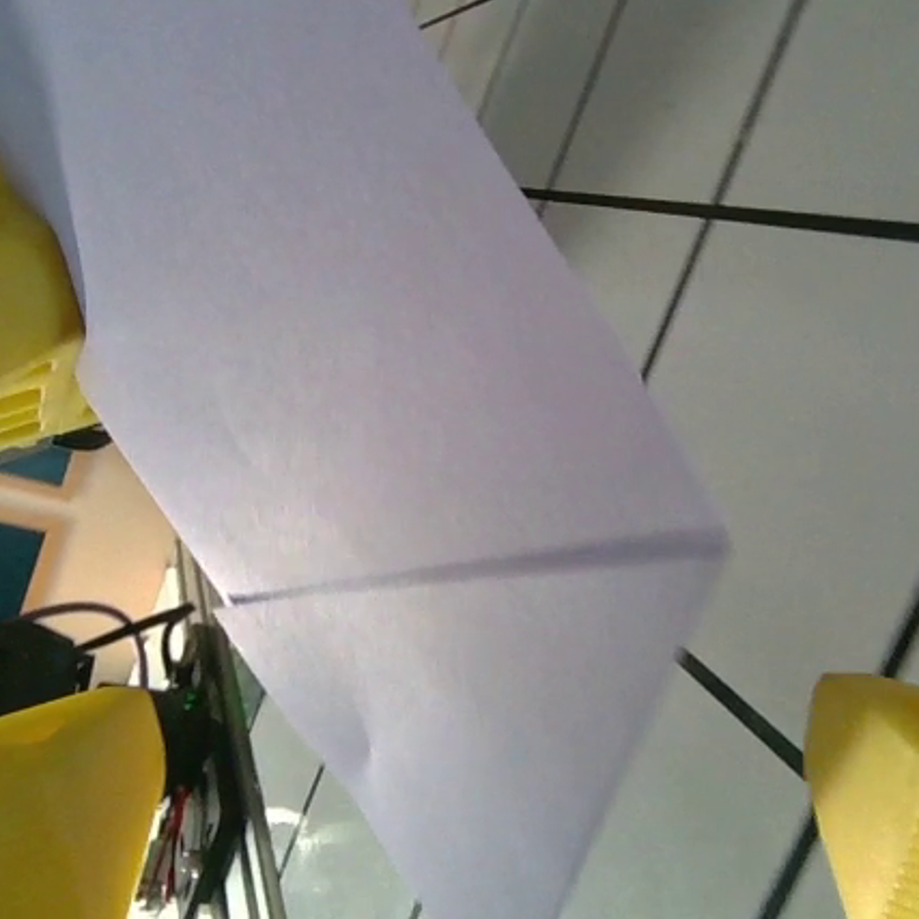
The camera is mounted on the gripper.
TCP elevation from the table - 3 inches
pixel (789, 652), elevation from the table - 0 inches
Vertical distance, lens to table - 5 inches
